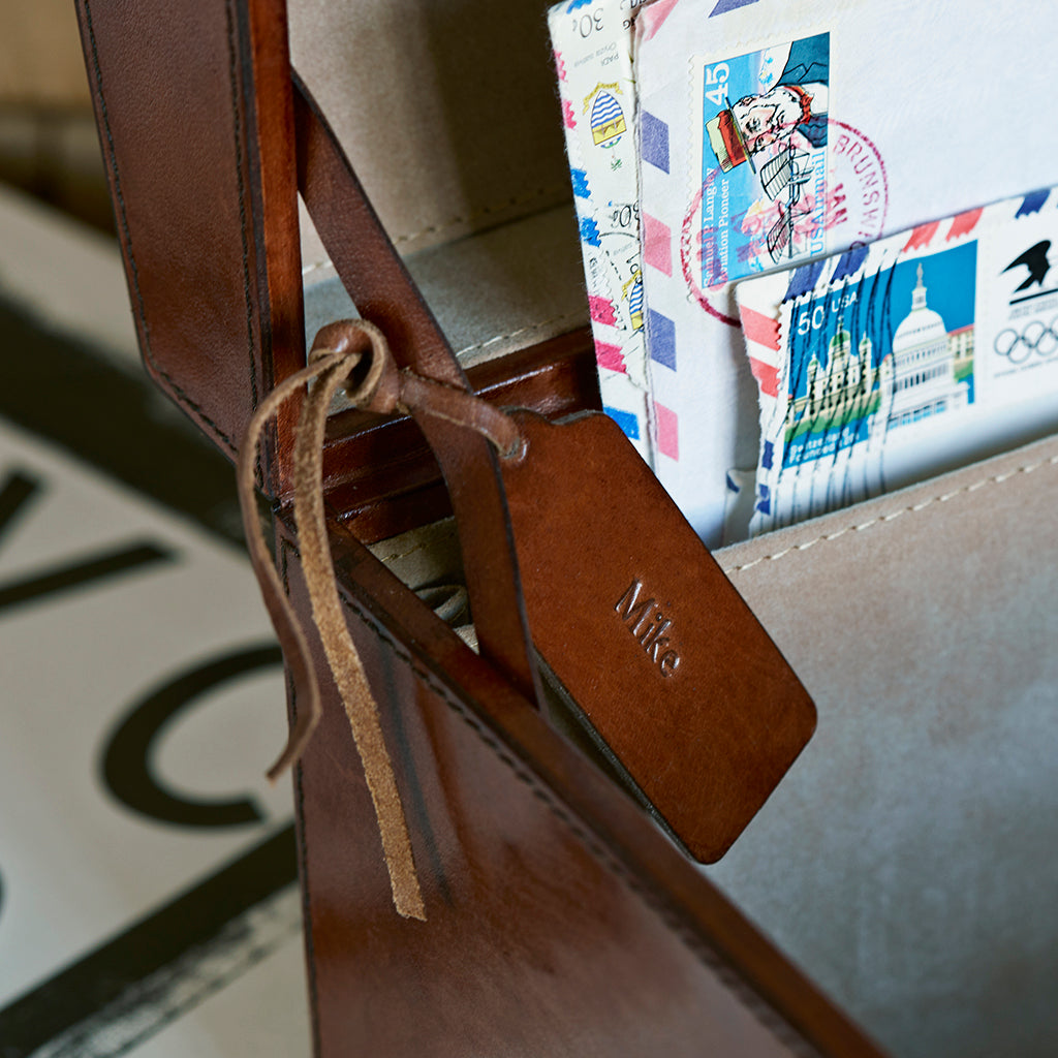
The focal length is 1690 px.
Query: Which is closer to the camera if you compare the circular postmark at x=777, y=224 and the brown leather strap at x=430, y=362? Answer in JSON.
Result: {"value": "brown leather strap"}
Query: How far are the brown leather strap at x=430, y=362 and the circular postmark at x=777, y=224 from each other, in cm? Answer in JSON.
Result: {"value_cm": 6.8}
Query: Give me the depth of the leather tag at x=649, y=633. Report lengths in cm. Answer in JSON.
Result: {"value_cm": 25.8}
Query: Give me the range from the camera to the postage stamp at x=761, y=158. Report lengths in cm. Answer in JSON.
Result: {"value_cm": 25.8}
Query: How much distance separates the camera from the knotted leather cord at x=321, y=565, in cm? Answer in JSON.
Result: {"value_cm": 22.0}
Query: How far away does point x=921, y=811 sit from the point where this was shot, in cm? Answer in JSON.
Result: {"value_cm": 34.7}
